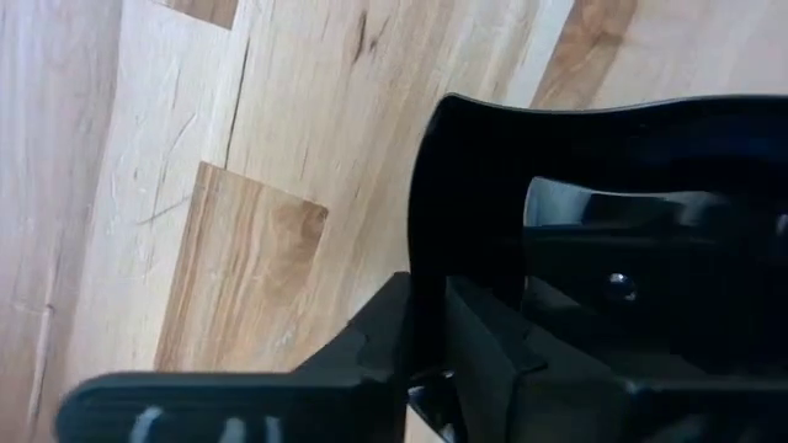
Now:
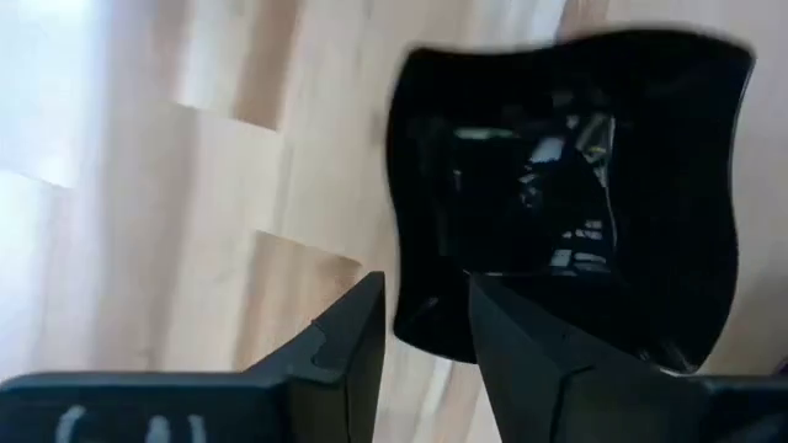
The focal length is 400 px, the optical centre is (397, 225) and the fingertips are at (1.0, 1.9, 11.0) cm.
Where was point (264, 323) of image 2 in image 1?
[205, 276]
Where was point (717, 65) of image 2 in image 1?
out of view
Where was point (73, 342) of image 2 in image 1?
out of view
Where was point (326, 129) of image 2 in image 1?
[295, 33]
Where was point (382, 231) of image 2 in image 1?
[358, 173]
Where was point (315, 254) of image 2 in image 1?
[274, 196]
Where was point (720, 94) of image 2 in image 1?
out of view
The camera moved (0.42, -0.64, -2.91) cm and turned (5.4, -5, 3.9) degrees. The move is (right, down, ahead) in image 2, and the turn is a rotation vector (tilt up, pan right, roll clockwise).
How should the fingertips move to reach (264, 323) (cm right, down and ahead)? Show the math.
Match in image 1: (205, 276)
Lens distortion: small
Without the rotation = (205, 276) rotated by (-5.4, 5, -3.9) degrees = (248, 324)
Shift in x = 248 - 264 = -16 px
Pixels from centre = 248 - 397 = -149 px
Depth = (focal length · move right - pixels from centre · move ahead) / shift = (400 · 0.42 - (-149) · (-2.91)) / (-16) = (168 - 433.59) / (-16) = -265.59 / (-16) = 16.6 cm
Right of the camera = (x - centre x) · depth / focal length = (264 - 397) · 16.6 / 400 = -5.5 cm
Down from the camera = (y - centre y) · depth / focal length = (323 - 225) · 16.6 / 400 = 4.1 cm
From the fingertips = (right, down, depth) - fingertips = (-5.5, 4.1, 16.6) - (1.0, 1.9, 11.0) = (-6.5, 2.2, 5.6) cm
Would closing now pinch that exact spot? no
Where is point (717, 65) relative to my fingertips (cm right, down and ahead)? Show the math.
Match in image 1: out of view, so can't triangulate
Depth by eye ≈ 12.9 cm
Right of the camera ≈ 10.5 cm
Down from the camera ≈ -5.2 cm
From the fingertips = (right, down, depth) - fingertips = (10.5, -5.2, 12.9) - (1.0, 1.9, 11.0) = (9.5, -7.1, 1.9) cm
Would closing now pinch that exact spot? no
